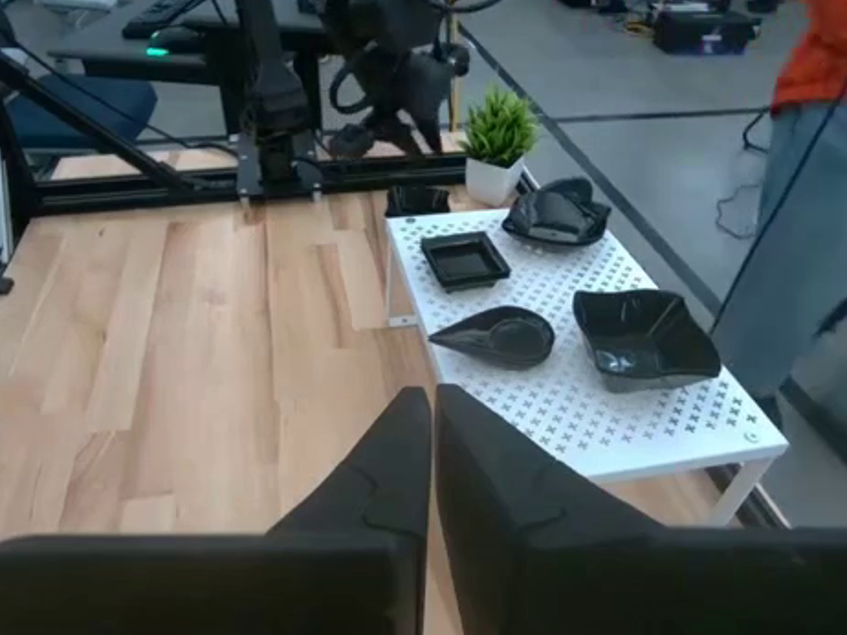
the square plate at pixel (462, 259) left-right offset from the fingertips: Right: 6.6 cm
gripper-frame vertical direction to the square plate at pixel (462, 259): Down
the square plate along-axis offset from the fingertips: 42.2 cm
